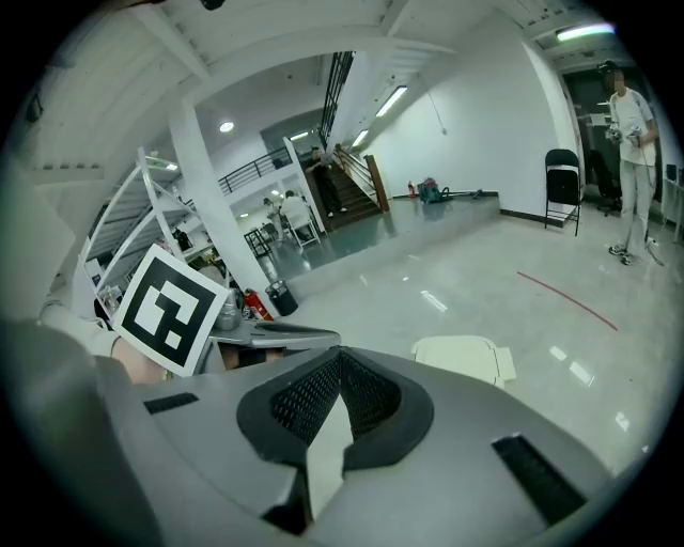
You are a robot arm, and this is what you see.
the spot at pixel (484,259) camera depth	1.2 m
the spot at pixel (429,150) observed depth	2.7 m
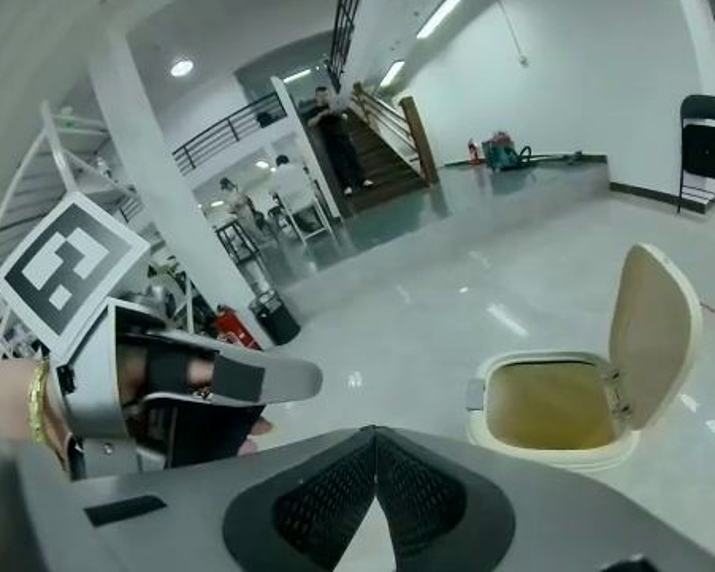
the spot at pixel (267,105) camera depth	5.7 m
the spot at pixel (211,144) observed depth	5.8 m
